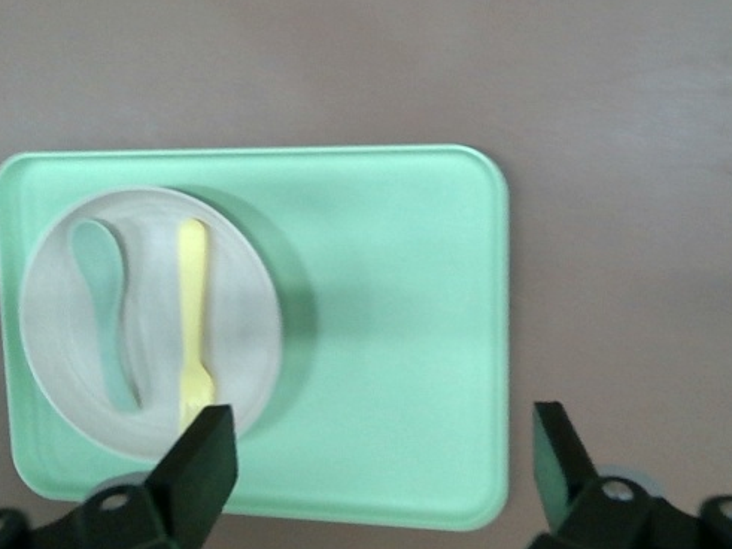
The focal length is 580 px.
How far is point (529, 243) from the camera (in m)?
0.383
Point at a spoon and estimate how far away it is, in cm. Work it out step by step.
Pixel: (96, 248)
Opposite edges: (88, 220), (135, 410)
Size in the image = √((135 − 88)² + (410 − 220)²) = 196 px
Physical size ≈ 14.5 cm
Depth = focal length × physical size ÷ size in the image = 580 × 14.5 ÷ 196 = 42.9 cm
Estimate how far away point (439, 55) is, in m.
0.381
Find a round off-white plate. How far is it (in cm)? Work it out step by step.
Pixel: (58, 327)
Opposite edges: (29, 357), (270, 281)
Size in the image = √((270 − 29)² + (357 − 281)²) = 253 px
Physical size ≈ 18.6 cm
Depth = focal length × physical size ÷ size in the image = 580 × 18.6 ÷ 253 = 42.6 cm
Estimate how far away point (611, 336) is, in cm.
38.0
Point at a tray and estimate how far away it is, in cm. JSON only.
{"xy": [380, 430], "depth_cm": 40.5}
